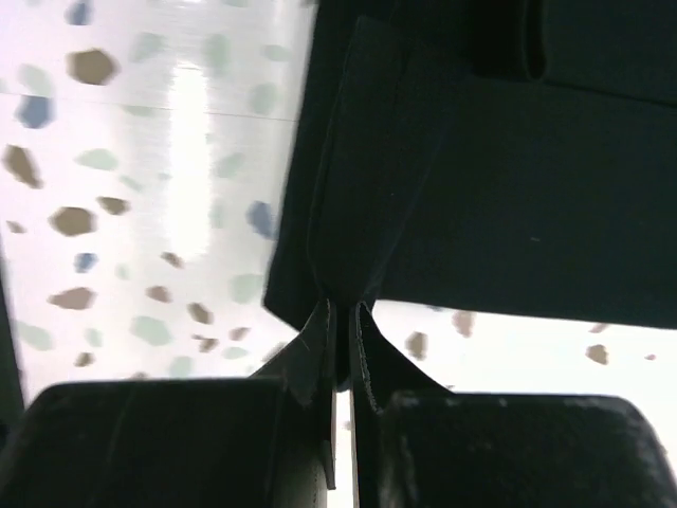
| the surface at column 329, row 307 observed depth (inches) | 5 |
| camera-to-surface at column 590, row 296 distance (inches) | 9 |
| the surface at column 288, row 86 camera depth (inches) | 7 |
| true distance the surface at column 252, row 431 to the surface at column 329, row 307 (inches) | 4 |
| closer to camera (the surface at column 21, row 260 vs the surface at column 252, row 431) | surface at column 252, row 431 |
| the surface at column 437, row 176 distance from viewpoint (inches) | 8 |
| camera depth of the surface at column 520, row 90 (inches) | 8 |
